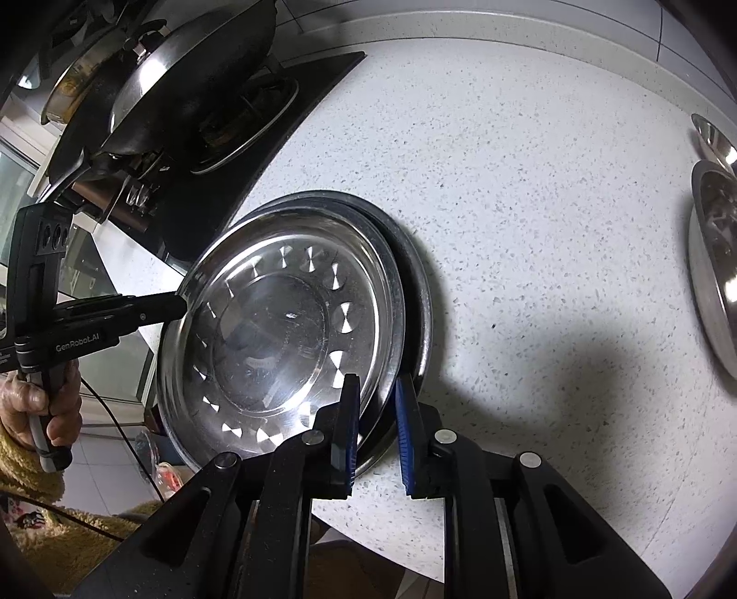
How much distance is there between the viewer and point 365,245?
0.521 feet

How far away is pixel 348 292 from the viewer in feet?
0.511

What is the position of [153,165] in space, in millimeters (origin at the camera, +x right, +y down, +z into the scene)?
(-480, -323, 431)

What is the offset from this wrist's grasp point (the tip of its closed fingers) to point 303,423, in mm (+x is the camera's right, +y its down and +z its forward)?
(-34, 21, 4)

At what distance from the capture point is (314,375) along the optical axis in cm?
14.3

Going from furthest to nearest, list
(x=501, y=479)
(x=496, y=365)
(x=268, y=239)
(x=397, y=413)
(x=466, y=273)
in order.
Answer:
(x=268, y=239), (x=466, y=273), (x=496, y=365), (x=397, y=413), (x=501, y=479)

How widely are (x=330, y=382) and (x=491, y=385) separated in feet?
0.270

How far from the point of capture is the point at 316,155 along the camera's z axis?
233 millimetres

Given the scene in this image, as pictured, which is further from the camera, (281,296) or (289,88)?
(289,88)

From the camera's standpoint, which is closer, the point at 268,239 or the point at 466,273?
the point at 466,273

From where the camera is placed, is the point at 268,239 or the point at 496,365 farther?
the point at 268,239

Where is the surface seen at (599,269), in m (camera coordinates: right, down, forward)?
(0.138, -0.024, 0.127)

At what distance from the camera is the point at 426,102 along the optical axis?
215mm

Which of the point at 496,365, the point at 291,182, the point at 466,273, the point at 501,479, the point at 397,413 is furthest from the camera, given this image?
the point at 291,182

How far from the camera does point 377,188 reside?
195mm

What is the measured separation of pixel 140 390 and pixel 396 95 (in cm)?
206.7

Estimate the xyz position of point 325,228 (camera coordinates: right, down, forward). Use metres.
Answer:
(-0.027, -0.052, 0.173)

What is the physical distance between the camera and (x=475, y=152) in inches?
7.04

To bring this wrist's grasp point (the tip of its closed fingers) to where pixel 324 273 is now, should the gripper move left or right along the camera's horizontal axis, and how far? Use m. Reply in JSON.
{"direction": "left", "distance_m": 0.028}

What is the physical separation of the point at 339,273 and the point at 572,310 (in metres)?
0.135

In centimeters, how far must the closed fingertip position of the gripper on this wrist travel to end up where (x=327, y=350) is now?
3.3

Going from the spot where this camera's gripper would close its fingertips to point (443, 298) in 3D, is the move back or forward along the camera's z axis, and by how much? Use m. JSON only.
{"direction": "forward", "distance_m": 0.026}

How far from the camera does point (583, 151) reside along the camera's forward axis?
0.490 feet

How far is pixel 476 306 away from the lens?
0.148 m

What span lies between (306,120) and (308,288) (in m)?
0.229

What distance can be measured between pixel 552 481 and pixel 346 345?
113 mm

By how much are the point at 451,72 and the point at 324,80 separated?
17.3 cm
